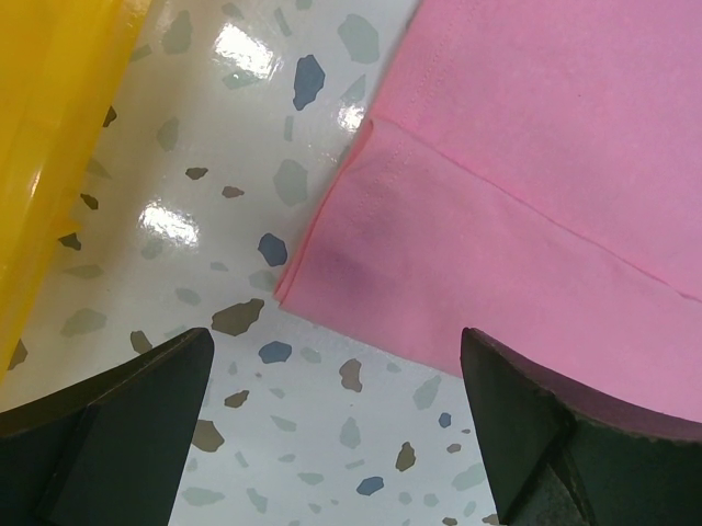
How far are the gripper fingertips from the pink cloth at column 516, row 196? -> approx. 11.8 cm
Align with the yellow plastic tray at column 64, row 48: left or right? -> left
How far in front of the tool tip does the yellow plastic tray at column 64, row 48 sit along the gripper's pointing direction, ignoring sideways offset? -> approx. 3.3 cm
